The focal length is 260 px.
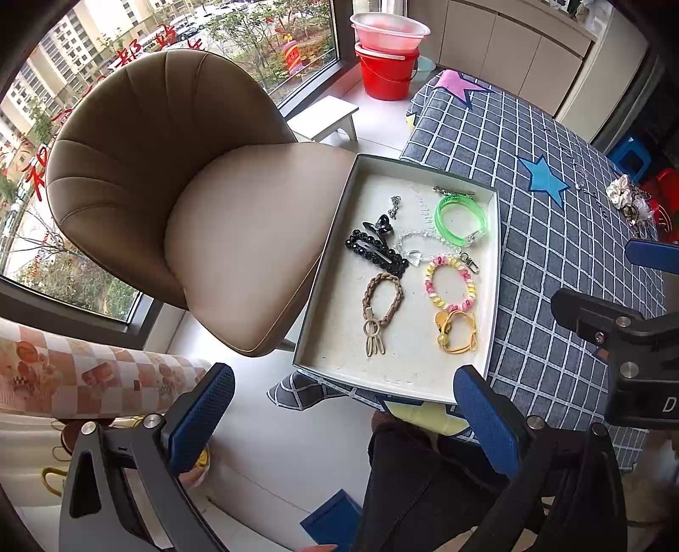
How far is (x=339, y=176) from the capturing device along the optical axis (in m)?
0.513

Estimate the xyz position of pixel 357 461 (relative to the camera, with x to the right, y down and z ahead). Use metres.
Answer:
(0.050, 0.576, 0.752)

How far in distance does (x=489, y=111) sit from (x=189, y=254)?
730mm

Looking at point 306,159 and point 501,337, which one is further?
point 306,159

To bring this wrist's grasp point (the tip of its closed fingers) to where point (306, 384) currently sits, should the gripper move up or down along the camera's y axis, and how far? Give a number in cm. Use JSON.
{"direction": "down", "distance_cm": 8.6}

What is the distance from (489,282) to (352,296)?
17.9 cm

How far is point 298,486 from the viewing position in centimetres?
73.5

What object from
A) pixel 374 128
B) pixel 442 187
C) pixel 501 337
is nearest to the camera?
pixel 501 337

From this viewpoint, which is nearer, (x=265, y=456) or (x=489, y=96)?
(x=489, y=96)

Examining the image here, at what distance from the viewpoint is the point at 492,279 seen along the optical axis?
0.292 meters

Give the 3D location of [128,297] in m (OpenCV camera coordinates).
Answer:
(-0.824, 0.024, 0.762)

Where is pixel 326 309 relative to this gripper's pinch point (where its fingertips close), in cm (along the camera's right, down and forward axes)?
(-1.9, -1.2, 18.2)

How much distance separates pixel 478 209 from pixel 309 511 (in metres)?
1.047

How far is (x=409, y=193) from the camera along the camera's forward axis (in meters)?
0.348

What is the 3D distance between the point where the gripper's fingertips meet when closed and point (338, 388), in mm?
171

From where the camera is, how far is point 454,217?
1.093ft

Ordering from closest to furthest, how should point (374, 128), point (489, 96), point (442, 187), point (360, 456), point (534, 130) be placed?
1. point (442, 187)
2. point (534, 130)
3. point (489, 96)
4. point (360, 456)
5. point (374, 128)

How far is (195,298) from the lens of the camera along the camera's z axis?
1.541 ft

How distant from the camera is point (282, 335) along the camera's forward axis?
461mm

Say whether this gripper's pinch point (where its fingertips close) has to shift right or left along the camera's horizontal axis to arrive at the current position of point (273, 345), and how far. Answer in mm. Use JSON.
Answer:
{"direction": "left", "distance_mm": 124}

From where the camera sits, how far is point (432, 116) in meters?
0.394

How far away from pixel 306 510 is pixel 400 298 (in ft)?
2.997

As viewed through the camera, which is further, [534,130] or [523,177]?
[534,130]

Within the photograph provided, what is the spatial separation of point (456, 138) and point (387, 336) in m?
0.371

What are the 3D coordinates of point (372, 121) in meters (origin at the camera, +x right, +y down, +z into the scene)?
(0.156, -0.880, 1.152)

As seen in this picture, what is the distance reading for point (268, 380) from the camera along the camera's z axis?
0.855 meters

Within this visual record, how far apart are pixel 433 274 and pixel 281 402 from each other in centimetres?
27.1
